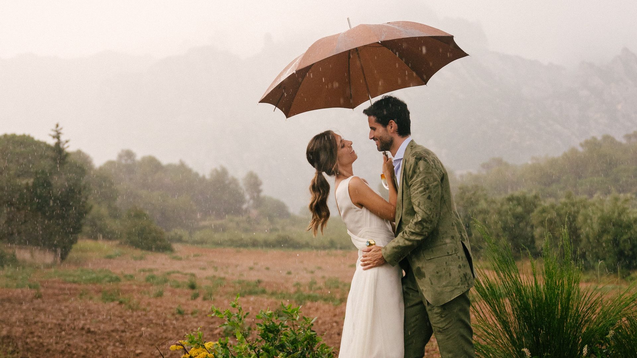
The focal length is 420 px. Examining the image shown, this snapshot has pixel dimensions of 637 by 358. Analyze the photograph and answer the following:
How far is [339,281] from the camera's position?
512 inches

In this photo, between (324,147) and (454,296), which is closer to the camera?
(454,296)

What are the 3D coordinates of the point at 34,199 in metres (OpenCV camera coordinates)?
(-9.03, 0.65, 13.23)

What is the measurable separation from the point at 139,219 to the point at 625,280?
1642 cm

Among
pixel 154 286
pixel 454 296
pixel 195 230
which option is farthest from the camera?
pixel 195 230

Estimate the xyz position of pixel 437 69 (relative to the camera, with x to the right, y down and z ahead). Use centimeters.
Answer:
(86, -80, 301)

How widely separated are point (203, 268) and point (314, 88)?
44.4ft

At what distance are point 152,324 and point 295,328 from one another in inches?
232

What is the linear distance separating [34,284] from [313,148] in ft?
41.2

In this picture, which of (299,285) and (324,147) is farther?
(299,285)

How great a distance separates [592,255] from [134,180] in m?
25.5

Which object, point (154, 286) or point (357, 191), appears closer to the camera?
point (357, 191)

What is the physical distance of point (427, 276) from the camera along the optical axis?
2.17m

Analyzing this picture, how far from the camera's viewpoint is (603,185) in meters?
26.5

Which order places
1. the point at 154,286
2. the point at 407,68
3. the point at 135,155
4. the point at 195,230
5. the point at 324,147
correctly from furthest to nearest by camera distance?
the point at 135,155 → the point at 195,230 → the point at 154,286 → the point at 407,68 → the point at 324,147

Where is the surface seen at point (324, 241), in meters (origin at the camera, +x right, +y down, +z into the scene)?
(0.28, 3.08, 20.39)

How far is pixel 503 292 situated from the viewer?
2783mm

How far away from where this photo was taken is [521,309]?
2672 millimetres

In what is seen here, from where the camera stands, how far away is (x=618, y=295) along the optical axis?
2.85 metres

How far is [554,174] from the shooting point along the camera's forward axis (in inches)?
1221

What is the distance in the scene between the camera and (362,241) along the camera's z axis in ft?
8.16

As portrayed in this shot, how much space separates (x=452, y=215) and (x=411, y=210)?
0.22 meters

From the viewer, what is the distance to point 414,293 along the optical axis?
2389mm
